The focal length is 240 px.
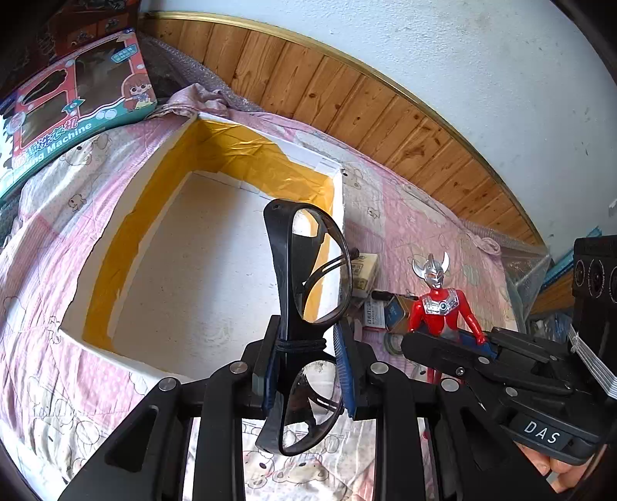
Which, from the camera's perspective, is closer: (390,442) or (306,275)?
(390,442)

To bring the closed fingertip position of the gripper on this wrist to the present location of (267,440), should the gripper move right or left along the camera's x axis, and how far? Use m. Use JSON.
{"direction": "left", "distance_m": 0.021}

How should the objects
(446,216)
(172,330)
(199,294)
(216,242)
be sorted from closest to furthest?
1. (172,330)
2. (199,294)
3. (216,242)
4. (446,216)

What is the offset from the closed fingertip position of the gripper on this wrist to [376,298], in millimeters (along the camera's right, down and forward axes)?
(108, 24, 230)

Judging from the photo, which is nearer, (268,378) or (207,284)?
(268,378)

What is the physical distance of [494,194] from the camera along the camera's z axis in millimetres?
561

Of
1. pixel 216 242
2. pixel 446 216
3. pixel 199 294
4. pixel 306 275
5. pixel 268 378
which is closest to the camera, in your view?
pixel 268 378

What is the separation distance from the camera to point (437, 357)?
4.20 inches

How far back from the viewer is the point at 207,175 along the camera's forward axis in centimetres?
34.4

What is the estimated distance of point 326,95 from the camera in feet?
1.494

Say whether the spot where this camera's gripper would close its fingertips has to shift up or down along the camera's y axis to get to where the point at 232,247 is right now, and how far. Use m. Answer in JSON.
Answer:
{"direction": "up", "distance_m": 0.055}

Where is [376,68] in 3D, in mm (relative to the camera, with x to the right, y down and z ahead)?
(150, -427, 379)

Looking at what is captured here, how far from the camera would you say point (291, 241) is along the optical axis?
0.113 meters

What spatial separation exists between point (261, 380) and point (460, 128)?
0.669 metres

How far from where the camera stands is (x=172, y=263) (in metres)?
0.275

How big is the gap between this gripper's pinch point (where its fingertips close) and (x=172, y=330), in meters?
0.201

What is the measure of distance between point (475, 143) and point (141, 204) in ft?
2.391

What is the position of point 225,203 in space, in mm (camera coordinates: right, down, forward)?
(-130, -91, 346)

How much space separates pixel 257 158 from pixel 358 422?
41.1 centimetres

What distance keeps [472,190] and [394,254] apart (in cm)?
40.7

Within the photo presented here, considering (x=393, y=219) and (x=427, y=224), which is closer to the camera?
(x=393, y=219)

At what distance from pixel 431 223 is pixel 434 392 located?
0.635 metres

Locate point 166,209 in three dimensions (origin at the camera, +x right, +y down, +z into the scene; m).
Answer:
(-0.206, -0.075, 0.294)

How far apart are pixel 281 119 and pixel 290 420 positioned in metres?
0.597

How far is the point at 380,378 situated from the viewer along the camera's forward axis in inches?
2.86

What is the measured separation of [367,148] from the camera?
56.2 centimetres

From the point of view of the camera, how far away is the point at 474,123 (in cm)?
41.5
